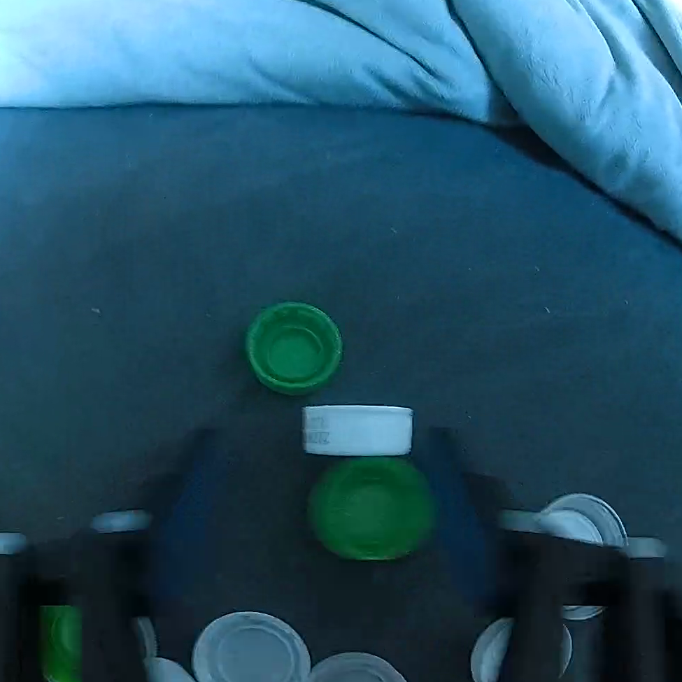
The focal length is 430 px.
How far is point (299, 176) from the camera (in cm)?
20.4
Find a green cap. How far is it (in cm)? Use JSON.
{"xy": [295, 347], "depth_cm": 15.1}
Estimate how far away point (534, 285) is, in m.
0.184
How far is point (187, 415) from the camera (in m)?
0.141
